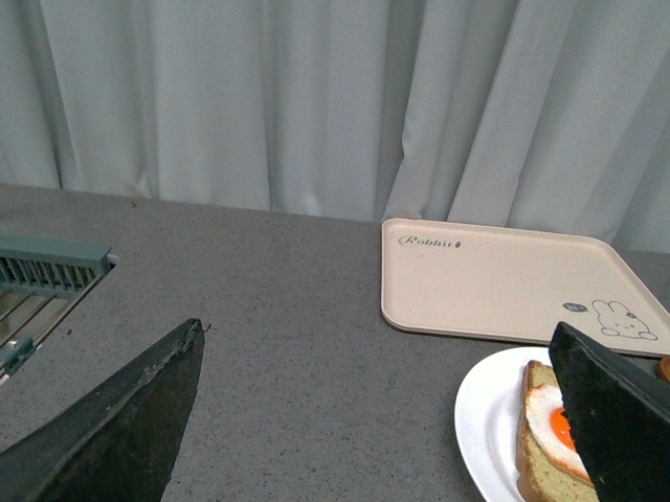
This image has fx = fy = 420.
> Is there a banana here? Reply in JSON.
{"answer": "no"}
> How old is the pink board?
The photo can't tell me how old the board is.
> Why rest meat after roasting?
Resting lets the meat hold on to more of its juices when it is cut.
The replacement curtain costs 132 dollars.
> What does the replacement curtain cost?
132 dollars
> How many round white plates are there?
There is one round white plate.
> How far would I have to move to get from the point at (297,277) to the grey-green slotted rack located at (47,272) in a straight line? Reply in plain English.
approx 36.7 centimeters
